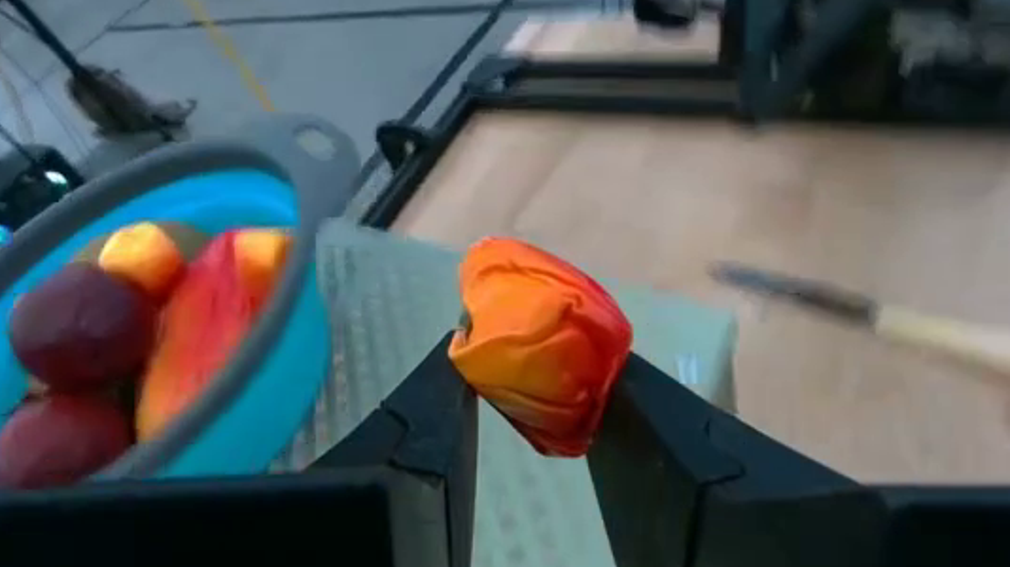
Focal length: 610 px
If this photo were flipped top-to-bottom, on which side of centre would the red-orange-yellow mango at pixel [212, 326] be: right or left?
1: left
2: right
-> 1: left
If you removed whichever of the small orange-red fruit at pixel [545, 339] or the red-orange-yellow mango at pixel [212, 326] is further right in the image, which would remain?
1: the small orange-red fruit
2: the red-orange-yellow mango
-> 2: the red-orange-yellow mango
